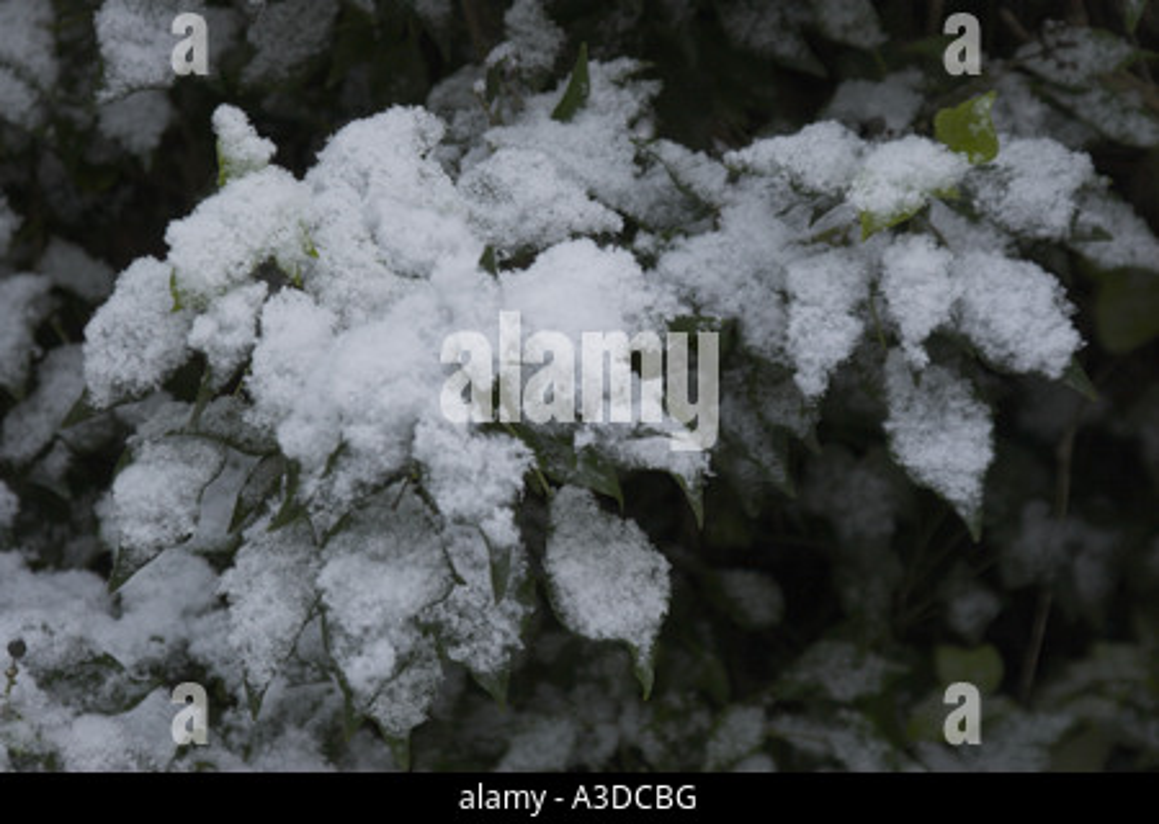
Question: Please report the distance between the lens and the green leaf at x=575, y=91.
Answer: Approx. 0.661 meters

